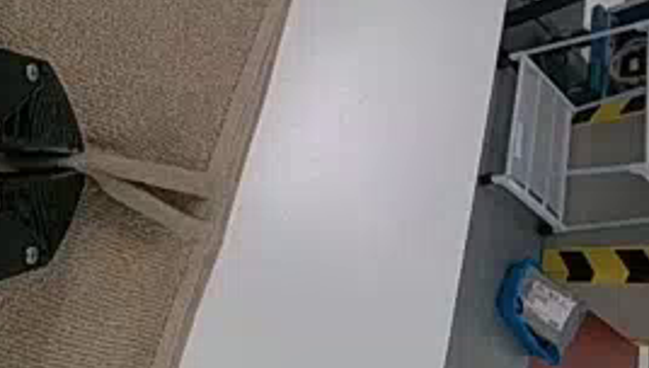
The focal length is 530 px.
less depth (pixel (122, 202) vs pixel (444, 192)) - pixel (122, 202)
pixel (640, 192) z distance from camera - 194.1 cm
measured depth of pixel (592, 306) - 221.8 cm
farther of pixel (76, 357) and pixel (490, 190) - pixel (490, 190)
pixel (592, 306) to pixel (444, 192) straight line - 213.7 cm
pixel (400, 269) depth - 32.7 cm
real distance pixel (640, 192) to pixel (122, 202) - 208.4 cm
